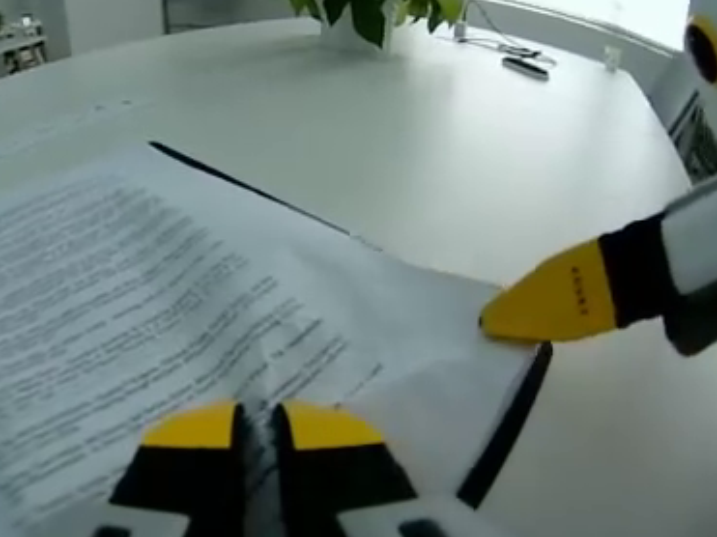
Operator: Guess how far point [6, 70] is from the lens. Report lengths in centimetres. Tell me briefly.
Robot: The depth of point [6, 70] is 278.2 cm.
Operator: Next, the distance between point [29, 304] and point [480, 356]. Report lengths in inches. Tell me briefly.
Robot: As the crow flies, point [29, 304] to point [480, 356] is 7.3 in.
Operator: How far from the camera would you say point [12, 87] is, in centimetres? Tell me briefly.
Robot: Point [12, 87] lies at roughly 46.9 cm from the camera.
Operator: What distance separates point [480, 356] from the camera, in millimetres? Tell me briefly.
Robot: From the viewpoint of this photo, point [480, 356] is 146 mm away.
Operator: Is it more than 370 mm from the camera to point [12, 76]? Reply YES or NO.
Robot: YES.
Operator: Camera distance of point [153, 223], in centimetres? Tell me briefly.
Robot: The estimated depth of point [153, 223] from the camera is 18.6 cm.
